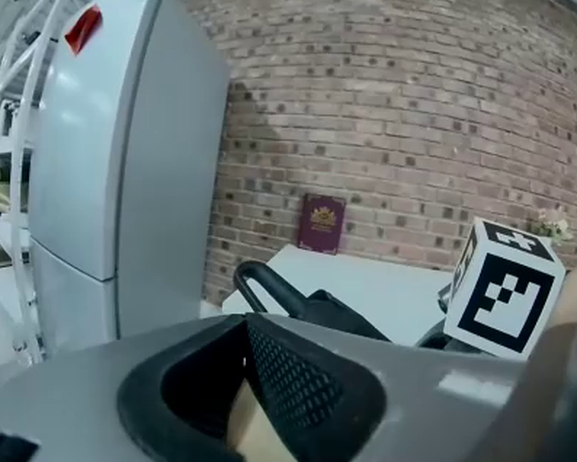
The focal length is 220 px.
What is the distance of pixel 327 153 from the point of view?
0.872m

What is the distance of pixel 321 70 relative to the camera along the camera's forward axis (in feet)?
2.679

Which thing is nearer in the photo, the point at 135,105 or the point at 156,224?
the point at 135,105

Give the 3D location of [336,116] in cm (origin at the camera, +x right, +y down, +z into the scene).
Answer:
(21.2, -46.4, 84.3)

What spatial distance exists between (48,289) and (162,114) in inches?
27.92

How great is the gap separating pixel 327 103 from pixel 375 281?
708 mm

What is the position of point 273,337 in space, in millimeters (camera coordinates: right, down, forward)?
(-5, 45, 90)

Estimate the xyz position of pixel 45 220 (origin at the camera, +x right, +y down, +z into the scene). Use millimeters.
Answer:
(-734, -8, 431)

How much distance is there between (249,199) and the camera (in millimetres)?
954

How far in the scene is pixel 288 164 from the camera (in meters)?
0.905

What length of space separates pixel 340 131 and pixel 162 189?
71.6 centimetres

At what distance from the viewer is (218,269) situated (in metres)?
1.028

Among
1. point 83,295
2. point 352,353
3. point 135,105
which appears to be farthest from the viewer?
point 83,295

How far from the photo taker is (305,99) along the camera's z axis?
84.9 centimetres

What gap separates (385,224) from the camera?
2.883 feet

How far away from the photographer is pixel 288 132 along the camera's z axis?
884mm

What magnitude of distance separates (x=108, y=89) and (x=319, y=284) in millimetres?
731

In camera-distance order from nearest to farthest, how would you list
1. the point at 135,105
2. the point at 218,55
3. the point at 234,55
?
the point at 135,105, the point at 218,55, the point at 234,55

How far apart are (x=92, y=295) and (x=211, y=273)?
62.6 centimetres

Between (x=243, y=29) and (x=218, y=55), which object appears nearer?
(x=218, y=55)

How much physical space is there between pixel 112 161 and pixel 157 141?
0.163 meters

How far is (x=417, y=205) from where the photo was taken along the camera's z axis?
0.848 meters
